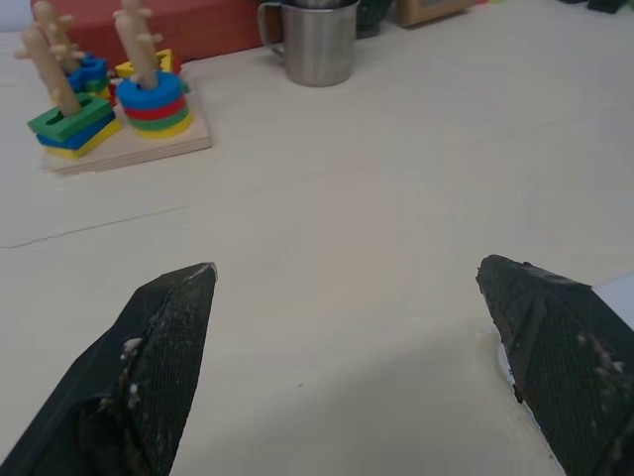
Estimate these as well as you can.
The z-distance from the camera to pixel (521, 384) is 8.3 centimetres.
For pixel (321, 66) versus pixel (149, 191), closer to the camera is pixel (149, 191).
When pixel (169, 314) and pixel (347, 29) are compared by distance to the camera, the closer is pixel (169, 314).
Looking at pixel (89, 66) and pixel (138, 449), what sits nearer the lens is pixel (138, 449).
